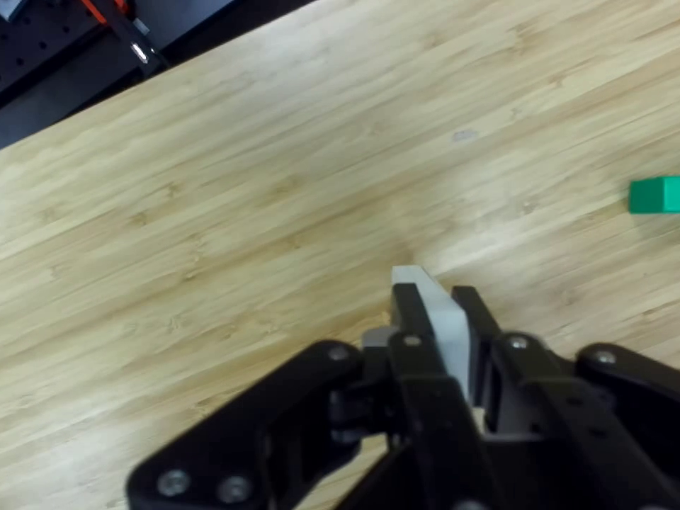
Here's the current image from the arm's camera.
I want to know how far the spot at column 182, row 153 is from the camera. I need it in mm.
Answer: 254 mm
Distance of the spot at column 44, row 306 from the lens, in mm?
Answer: 265 mm
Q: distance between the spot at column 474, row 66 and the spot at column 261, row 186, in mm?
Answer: 115 mm
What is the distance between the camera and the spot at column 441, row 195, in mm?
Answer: 246 mm
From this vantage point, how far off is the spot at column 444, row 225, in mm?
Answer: 247 mm
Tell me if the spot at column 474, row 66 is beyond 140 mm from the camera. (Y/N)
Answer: Y
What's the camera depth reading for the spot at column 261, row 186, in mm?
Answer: 252 mm
